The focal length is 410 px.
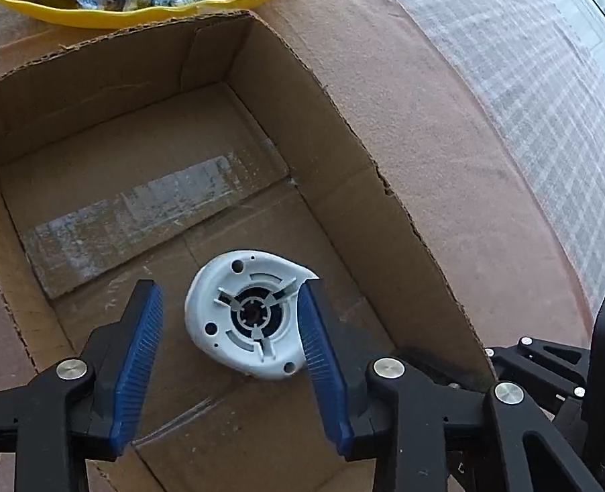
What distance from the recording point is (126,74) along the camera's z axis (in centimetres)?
18.6

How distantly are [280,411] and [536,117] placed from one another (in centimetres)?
45.4

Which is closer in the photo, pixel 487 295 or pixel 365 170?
pixel 365 170

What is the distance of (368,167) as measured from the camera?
205 millimetres

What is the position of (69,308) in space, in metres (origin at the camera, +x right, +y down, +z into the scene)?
(-0.109, 0.033, 0.174)

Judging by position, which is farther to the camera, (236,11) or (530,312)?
(530,312)

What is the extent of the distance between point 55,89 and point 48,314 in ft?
0.35

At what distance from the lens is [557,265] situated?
0.37 meters

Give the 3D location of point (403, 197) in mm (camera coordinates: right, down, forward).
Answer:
(73, -33, 290)

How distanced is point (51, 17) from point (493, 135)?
0.39 m

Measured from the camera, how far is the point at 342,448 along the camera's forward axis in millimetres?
74

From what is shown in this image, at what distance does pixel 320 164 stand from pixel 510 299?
0.21 m

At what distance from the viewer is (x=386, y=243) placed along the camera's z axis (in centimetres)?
21.8

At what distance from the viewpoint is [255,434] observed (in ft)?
0.65

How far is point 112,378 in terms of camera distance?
0.07 metres

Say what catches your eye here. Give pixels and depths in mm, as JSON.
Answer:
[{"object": "cardboard box", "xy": [379, 207], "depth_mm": 211}]

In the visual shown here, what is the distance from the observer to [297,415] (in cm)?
21.0

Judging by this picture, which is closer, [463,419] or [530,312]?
[463,419]
